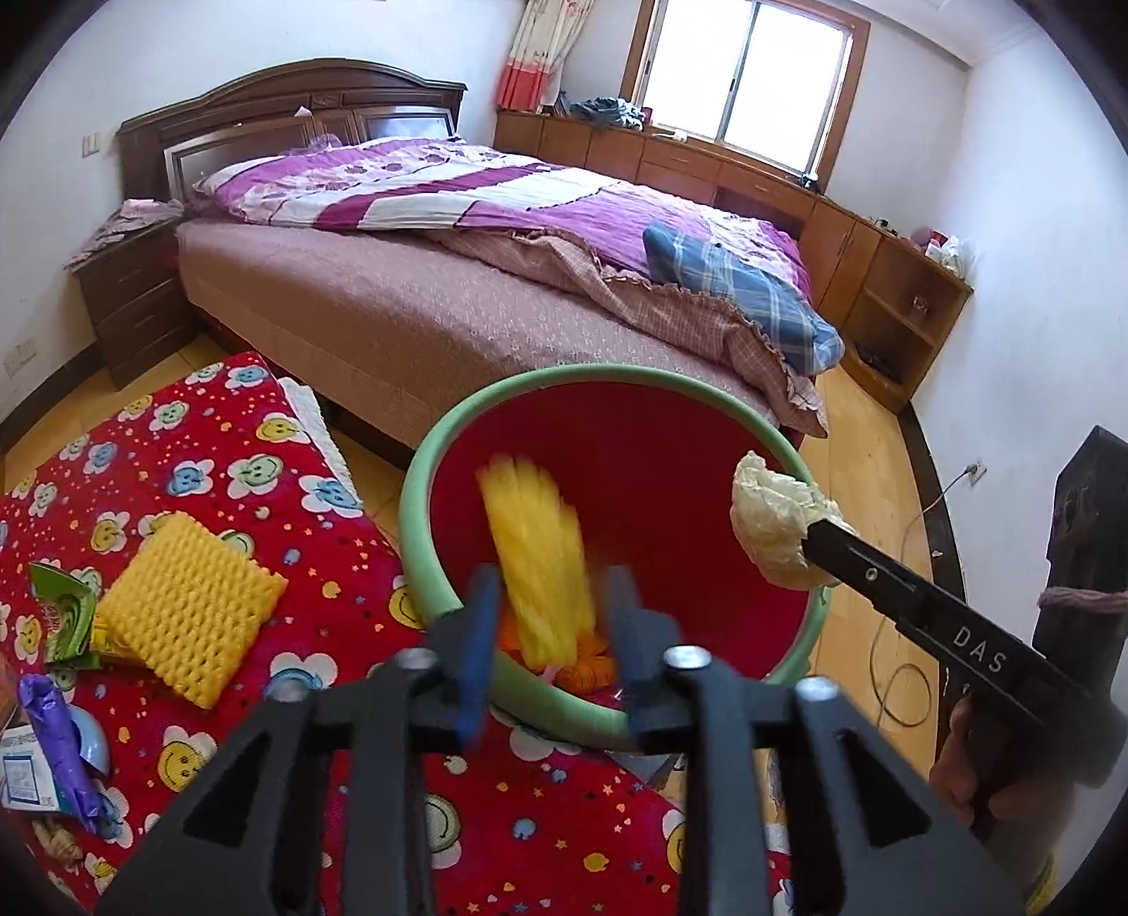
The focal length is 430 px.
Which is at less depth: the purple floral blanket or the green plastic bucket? The green plastic bucket.
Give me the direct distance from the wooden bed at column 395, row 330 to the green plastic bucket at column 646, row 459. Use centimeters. 50.6 centimetres.
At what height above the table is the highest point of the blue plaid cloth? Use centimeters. 2.6 centimetres.
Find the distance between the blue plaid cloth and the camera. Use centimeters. 49.7 centimetres.
